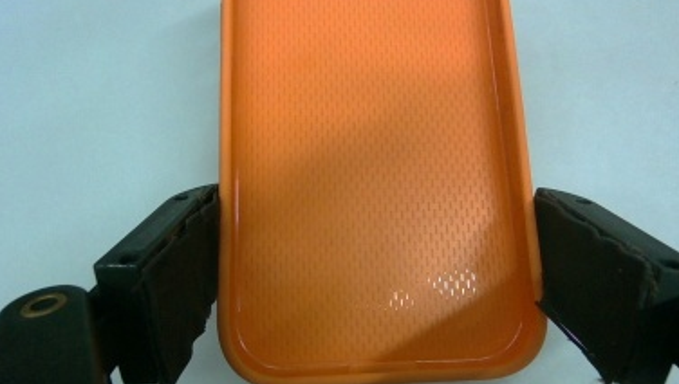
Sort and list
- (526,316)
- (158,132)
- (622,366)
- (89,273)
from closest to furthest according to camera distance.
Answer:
(622,366), (526,316), (89,273), (158,132)

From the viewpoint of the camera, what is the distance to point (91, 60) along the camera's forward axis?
0.177m

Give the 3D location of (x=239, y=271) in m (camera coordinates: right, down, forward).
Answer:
(-0.023, 0.018, 0.090)

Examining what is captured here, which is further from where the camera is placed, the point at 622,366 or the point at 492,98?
the point at 492,98

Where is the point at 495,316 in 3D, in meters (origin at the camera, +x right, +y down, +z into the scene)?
(0.035, 0.028, 0.087)

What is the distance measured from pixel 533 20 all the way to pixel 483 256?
0.428ft

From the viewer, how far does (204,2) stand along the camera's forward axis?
18.6 cm

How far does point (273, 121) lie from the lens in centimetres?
9.7

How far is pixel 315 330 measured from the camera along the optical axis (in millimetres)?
87

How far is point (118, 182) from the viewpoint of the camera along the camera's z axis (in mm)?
154

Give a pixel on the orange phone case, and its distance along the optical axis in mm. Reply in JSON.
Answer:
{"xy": [376, 179], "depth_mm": 95}

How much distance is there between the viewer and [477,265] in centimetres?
9.0

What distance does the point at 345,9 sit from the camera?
0.337 ft

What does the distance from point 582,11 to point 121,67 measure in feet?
0.669

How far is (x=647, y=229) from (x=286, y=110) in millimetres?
130

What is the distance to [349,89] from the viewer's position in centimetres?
9.9

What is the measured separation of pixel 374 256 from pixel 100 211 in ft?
0.380

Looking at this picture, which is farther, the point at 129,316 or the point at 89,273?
the point at 89,273
